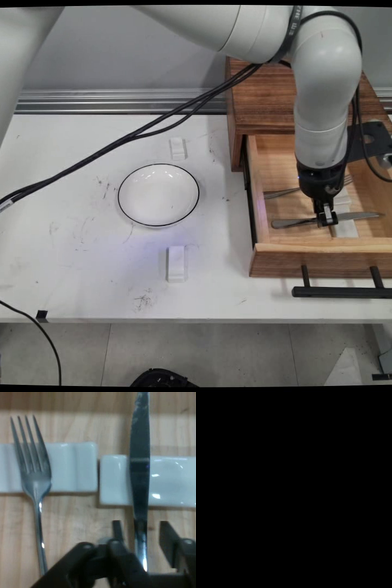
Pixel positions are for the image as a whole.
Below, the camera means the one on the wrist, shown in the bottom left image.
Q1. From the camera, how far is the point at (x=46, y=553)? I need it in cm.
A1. 24.1cm

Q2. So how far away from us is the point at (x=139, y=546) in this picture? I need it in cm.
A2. 22.5cm

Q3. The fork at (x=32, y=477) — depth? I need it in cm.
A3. 22.3cm

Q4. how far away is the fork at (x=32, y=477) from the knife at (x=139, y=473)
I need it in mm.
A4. 96mm

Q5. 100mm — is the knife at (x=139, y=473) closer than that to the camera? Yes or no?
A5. No

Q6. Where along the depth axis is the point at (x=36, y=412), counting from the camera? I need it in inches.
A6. 9.7in

